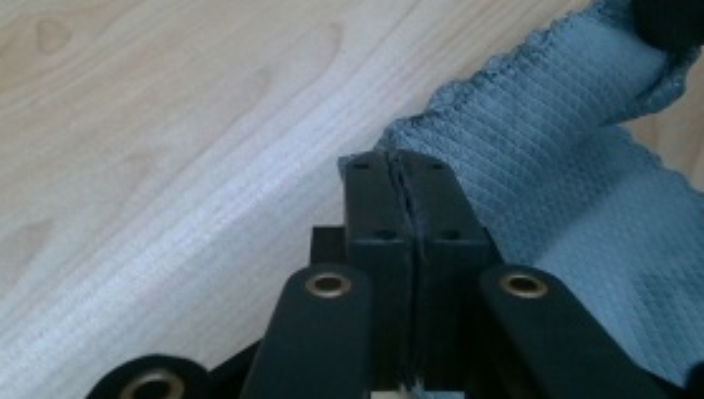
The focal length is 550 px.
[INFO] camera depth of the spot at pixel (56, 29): 7.1 inches
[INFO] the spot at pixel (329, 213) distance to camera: 6.6 inches
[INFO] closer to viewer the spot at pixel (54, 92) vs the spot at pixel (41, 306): the spot at pixel (41, 306)
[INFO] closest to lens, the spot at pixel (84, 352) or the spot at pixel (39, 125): the spot at pixel (84, 352)
